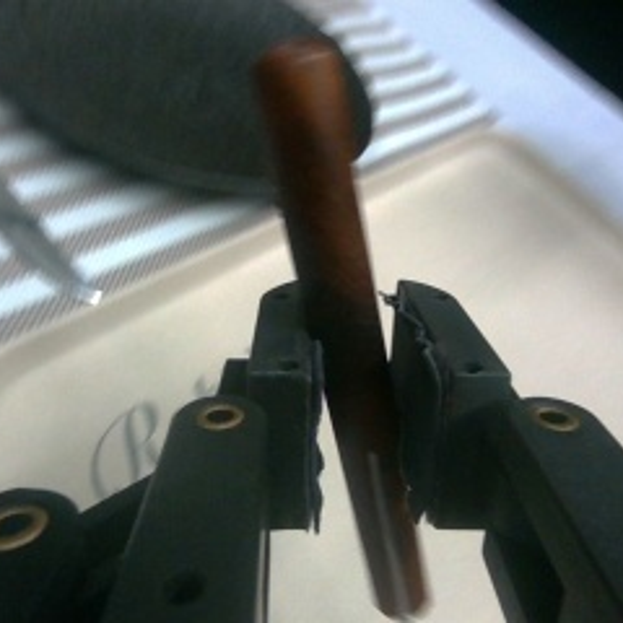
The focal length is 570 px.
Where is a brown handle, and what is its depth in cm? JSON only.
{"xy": [364, 398], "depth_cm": 9.1}
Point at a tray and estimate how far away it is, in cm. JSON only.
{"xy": [606, 333], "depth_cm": 31.2}
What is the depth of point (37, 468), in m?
0.167
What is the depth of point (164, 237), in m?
0.238
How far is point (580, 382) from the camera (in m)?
0.280
